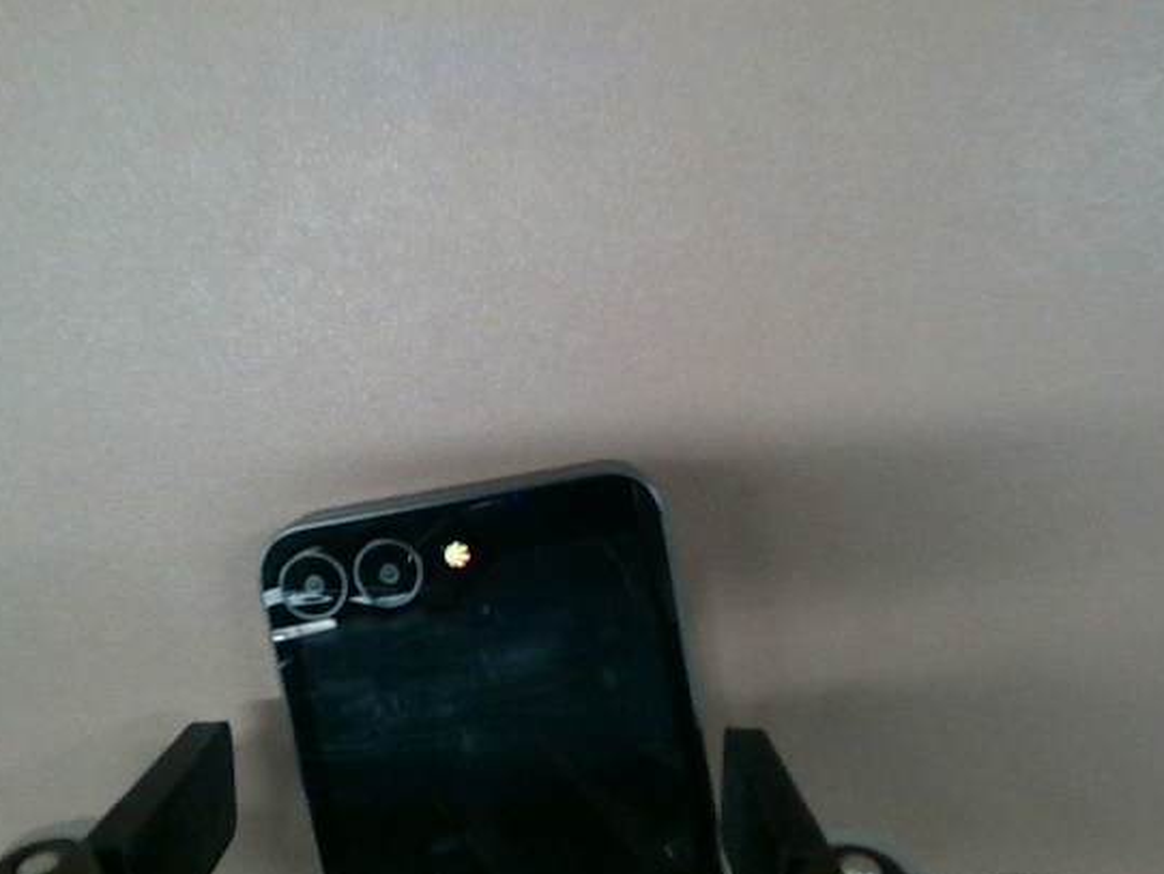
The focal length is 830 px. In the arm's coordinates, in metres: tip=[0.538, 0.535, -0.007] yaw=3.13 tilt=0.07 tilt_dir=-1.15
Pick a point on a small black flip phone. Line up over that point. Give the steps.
Small black flip phone: pixel (488, 709)
Going straight down, the gripper lands at: (485, 748)
Offset right in the picture ~ 0.003 m
Offset up in the picture ~ 0.017 m
Picture right, in the arm's axes = (cos(yaw), sin(yaw)) = (cos(3.13), sin(3.13)) = (-1.000, 0.012)
Picture up, in the arm's axes = (-sin(yaw), cos(yaw)) = (-0.012, -1.000)
Move = offset right * picture right + offset up * picture up = 0.003 * (-1.000, 0.012) + 0.017 * (-0.012, -1.000) = (-0.003, -0.017) m
Target = tip + move = (0.538, 0.535) + (-0.003, -0.017) = (0.535, 0.518) m
Distance to move = sqrt((-0.003)**2 + (-0.017)**2) = 0.017 m
Lined up to begin with (within 0.02 m)? 0.017 < 0.02, so yes
